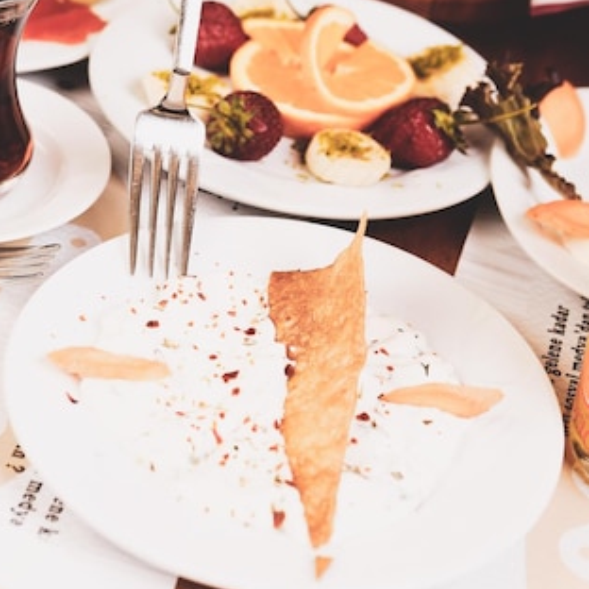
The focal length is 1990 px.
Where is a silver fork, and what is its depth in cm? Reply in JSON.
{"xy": [170, 114], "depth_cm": 70.5}
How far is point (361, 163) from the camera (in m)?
0.747
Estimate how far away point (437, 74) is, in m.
0.817
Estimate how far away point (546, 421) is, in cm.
63.2
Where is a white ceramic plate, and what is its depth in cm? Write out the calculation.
Location: (265, 554)
Opposite edges: (4, 384), (559, 463)
Size in pixels = √((559 − 4)² + (463 − 384)²) = 561 px
Actual size ≈ 17.2 cm
Depth = focal length × actual size ÷ size in pixels = 1990 × 17.2 ÷ 561 = 61.0 cm
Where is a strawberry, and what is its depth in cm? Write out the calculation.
Location: (418, 133)
Opposite edges: (369, 133), (457, 131)
Size in pixels = √((457 − 369)² + (133 − 131)²) = 88 px
Actual size ≈ 3.4 cm
Depth = focal length × actual size ÷ size in pixels = 1990 × 3.4 ÷ 88 = 76.9 cm
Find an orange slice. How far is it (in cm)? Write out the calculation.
Location: (286, 89)
Opposite edges: (236, 50), (357, 127)
Size in pixels = √((357 − 236)² + (127 − 50)²) = 143 px
Actual size ≈ 5.7 cm
Depth = focal length × actual size ÷ size in pixels = 1990 × 5.7 ÷ 143 = 79.3 cm
